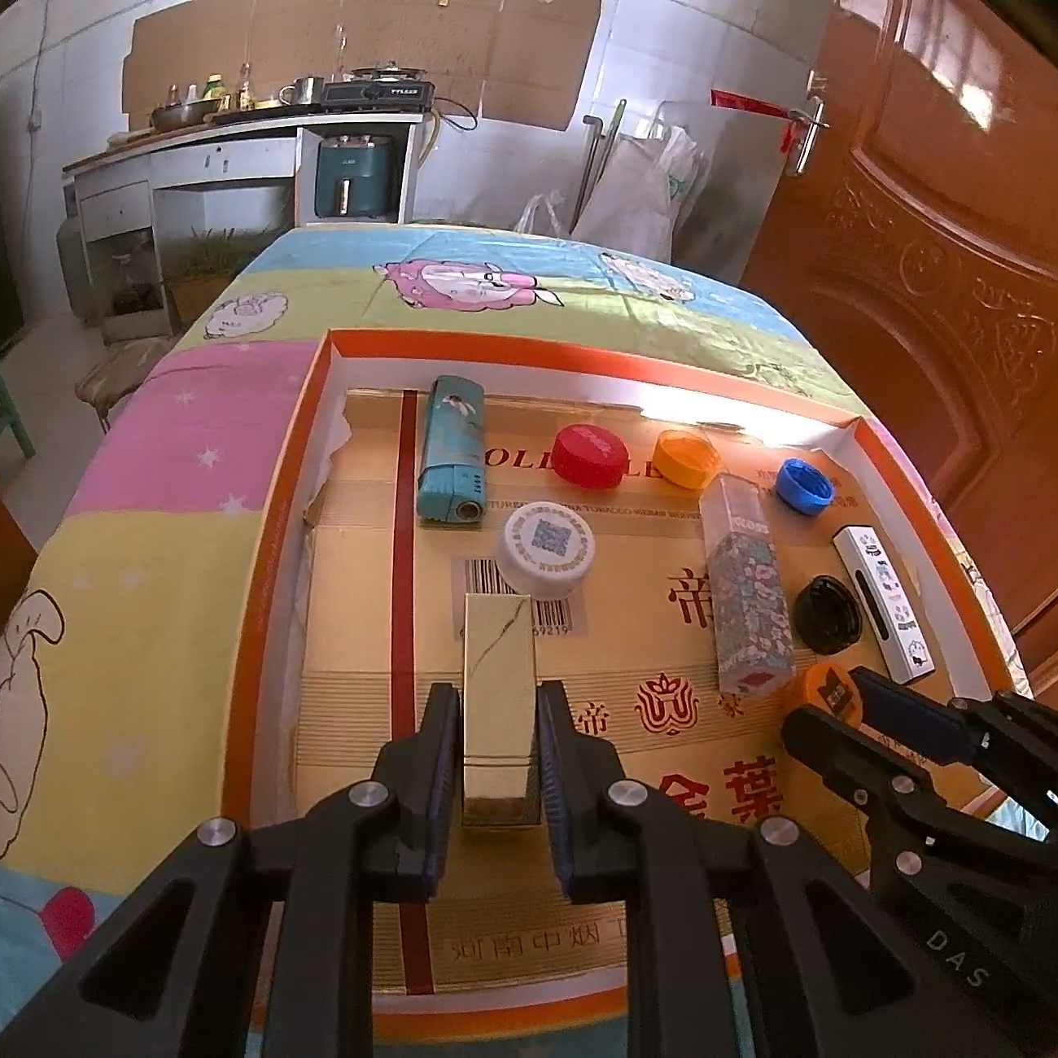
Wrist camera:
Prompt: I'm curious how wide the red cap at 591,456 is. I need it in cm. Tell me briefly.
Response: 3.0cm, roughly.

Prompt: I want to know how far the shiny gold bar at 500,766 is from the camera. I need it in cm. Answer in a sentence.
Response: It's about 10.9cm away.

Prompt: From the camera, how far is the orange cap at 686,456 in cm? Tell me briefly.
Response: Roughly 19.9cm from the viewpoint.

Prompt: Pick the farther one: the red cap at 591,456 or the teal lighter at 451,487. Answer in a sentence.
Response: The red cap, it's more distant.

